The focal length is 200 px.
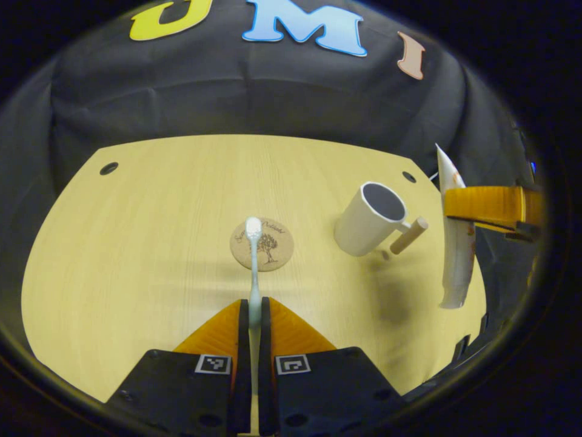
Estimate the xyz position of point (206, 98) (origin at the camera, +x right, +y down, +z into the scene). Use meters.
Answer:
(-0.243, -0.440, 0.464)

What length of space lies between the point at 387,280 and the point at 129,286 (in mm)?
412

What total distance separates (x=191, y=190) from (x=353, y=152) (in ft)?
1.588

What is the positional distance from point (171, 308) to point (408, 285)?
0.391m

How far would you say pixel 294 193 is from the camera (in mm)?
377

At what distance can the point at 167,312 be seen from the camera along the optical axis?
18.8 cm

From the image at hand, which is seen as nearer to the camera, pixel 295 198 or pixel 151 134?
pixel 295 198

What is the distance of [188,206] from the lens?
0.999ft

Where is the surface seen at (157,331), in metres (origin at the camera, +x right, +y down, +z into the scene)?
(-0.164, 0.169, 0.167)

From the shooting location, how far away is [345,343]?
8.39 inches

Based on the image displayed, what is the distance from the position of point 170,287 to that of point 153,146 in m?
0.456

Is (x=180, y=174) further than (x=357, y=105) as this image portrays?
No

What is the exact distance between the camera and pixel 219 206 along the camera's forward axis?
31.8 cm

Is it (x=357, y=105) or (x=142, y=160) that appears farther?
(x=357, y=105)

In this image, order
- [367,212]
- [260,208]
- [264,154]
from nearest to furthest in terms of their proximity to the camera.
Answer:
[367,212] → [260,208] → [264,154]

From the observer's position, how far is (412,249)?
0.352 m

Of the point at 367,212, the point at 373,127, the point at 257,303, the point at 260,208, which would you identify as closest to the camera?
the point at 257,303

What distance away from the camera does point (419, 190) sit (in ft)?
1.723

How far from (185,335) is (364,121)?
81.7 cm

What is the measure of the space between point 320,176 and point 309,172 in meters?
0.027

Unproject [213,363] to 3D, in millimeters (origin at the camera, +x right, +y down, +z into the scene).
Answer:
(-28, 68, 54)

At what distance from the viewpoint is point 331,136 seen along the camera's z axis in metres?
0.651

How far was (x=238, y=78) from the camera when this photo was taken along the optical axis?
1.425 feet
